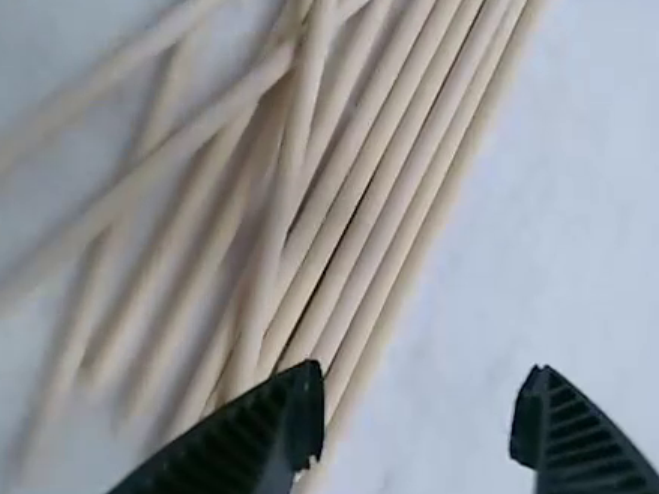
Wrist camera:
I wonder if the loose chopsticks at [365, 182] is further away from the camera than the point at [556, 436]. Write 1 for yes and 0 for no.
1

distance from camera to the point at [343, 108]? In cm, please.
17.2

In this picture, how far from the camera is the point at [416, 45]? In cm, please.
17.6

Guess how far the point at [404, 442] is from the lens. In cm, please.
19.8

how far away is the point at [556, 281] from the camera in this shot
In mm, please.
200

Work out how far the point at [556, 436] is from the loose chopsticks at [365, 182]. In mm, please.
91

